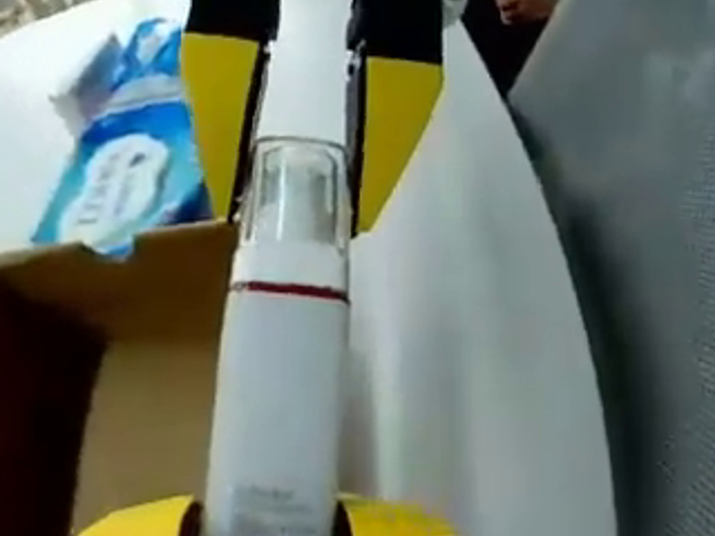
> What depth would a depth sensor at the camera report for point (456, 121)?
35.5 centimeters
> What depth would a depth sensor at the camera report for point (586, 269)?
28.1 centimeters
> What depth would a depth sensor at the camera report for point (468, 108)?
36.5 centimeters
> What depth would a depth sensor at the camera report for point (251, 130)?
11.6 centimeters
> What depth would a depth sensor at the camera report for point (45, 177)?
36.0 centimeters
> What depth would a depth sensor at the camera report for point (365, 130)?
11.8 centimeters
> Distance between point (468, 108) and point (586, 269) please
16.3 centimeters
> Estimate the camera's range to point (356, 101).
11.9 centimeters
